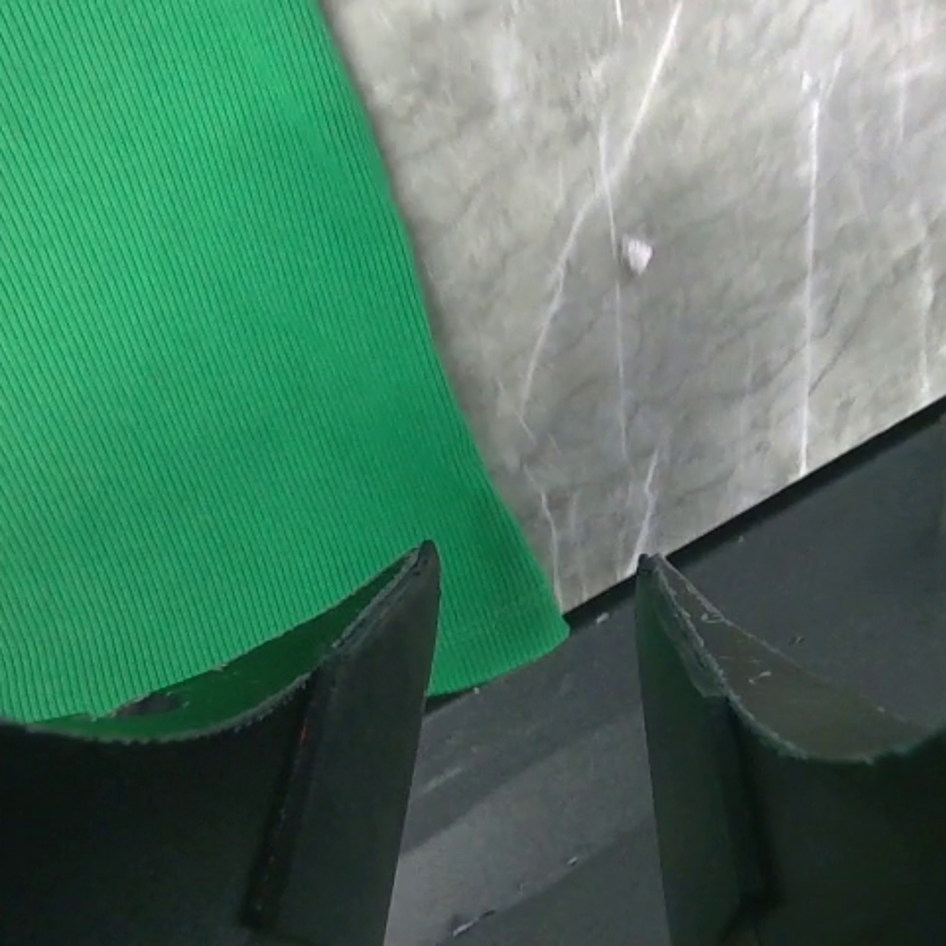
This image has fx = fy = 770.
Input: aligned with the green fabric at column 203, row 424 within 0.038 metres?
Output: no
Input: how much further forward from the gripper tips to the green fabric
Give it in m.
Output: 0.029
